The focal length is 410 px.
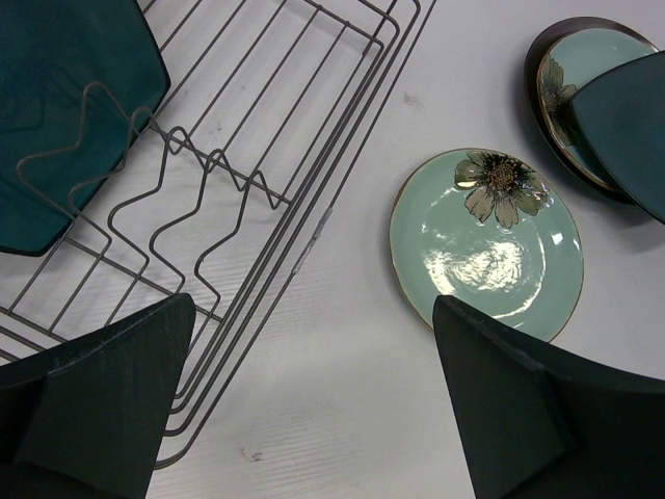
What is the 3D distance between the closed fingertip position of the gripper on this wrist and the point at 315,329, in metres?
0.192

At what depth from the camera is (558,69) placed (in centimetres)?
42.7

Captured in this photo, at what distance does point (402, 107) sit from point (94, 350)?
37.7cm

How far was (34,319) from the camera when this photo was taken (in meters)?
0.292

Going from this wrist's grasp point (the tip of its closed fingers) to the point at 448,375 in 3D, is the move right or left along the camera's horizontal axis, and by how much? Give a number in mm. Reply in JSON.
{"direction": "right", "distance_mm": 45}

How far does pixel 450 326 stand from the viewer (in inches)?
5.08

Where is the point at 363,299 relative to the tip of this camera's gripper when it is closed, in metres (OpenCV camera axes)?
(0.036, 0.021, 0.202)

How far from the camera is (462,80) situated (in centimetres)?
42.6

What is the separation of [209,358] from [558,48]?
462 millimetres

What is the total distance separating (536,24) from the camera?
46.8cm

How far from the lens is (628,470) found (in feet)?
0.189

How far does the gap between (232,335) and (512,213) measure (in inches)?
11.26

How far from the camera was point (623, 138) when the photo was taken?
41.0cm

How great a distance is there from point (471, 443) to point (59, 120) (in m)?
0.293

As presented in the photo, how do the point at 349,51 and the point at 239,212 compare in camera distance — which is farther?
the point at 349,51

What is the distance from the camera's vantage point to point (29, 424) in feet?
0.225

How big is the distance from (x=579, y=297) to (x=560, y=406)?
36.3 cm

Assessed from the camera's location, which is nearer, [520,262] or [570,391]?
[570,391]

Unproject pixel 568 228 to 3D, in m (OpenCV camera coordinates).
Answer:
(0.234, -0.027, 0.390)

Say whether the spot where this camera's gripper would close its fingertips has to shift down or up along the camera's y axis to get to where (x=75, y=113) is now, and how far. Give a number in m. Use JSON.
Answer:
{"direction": "up", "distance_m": 0.111}

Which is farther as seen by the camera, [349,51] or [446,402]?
[349,51]

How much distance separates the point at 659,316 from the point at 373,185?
330mm

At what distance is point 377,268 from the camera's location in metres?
0.360

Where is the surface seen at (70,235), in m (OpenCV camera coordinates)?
(-0.198, -0.016, 0.309)

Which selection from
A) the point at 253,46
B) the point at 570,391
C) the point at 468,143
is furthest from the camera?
the point at 468,143

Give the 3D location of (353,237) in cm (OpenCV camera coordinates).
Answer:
(2.3, -1.6, 36.1)

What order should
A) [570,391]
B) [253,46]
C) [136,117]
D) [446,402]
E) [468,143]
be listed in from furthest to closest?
[468,143], [253,46], [446,402], [136,117], [570,391]
